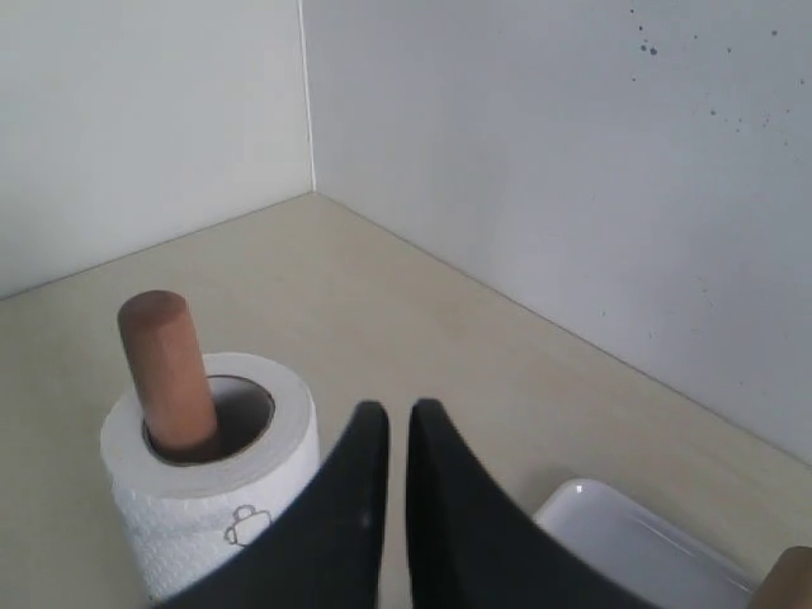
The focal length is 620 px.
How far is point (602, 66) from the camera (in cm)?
57.5
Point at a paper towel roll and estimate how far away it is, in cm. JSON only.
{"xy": [190, 517], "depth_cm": 19.5}
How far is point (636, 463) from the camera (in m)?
0.572
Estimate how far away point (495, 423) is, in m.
0.612
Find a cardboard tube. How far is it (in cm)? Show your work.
Pixel: (159, 336)
Opposite edges: (136, 387), (204, 370)
Size in pixels = sqrt((204 - 136)**2 + (387 - 370)**2) = 70 px
Physical size ~ 2.3 cm
Distance from the camera = focal length * physical size / size in pixels = 620 * 2.3 / 70 = 20.4 cm
